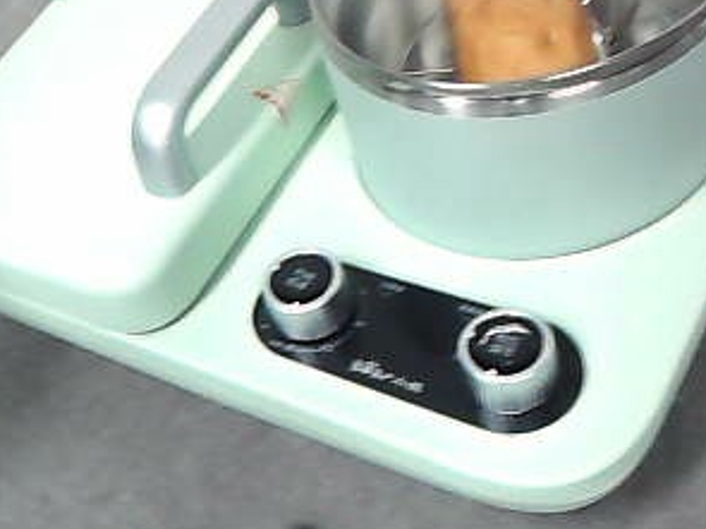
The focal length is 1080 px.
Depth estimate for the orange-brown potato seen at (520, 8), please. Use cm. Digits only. 39.6
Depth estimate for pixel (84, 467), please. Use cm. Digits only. 47.6
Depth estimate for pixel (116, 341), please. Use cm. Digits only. 45.5
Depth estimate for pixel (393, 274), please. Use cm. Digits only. 44.1
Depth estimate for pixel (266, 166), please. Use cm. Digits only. 47.3
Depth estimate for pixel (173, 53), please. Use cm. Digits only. 45.0
